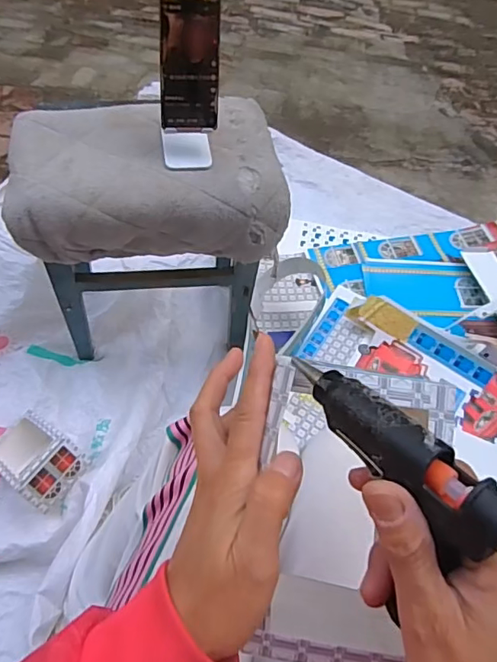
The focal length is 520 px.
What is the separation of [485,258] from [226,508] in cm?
107.8

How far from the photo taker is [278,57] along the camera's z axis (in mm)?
1738

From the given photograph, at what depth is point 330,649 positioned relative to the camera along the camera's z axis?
0.29 metres

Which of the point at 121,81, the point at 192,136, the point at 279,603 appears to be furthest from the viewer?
the point at 121,81

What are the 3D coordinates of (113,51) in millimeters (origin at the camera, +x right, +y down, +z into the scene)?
(-429, -885, 1567)

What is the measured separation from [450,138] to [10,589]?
4.919 feet

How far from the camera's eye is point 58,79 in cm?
142.8

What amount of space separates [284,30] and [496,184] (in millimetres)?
1055

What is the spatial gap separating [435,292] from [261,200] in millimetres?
597

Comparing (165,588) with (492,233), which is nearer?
(165,588)

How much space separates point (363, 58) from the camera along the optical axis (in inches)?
71.55

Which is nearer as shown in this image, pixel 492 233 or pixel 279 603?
pixel 279 603

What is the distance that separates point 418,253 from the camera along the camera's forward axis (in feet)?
3.91

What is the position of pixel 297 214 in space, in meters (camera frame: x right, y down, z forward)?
(0.116, -0.282, 1.246)

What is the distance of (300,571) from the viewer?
0.47m

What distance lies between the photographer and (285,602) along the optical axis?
1.526ft

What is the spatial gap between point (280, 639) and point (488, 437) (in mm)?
800

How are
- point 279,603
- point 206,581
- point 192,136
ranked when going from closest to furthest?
1. point 206,581
2. point 279,603
3. point 192,136

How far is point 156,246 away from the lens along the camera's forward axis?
29.17 inches

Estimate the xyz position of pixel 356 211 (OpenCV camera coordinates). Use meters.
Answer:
(0.256, -0.289, 1.255)

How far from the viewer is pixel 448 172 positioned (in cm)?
138.6

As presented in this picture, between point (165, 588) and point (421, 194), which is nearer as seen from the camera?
point (165, 588)

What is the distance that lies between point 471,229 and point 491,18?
63.37 inches
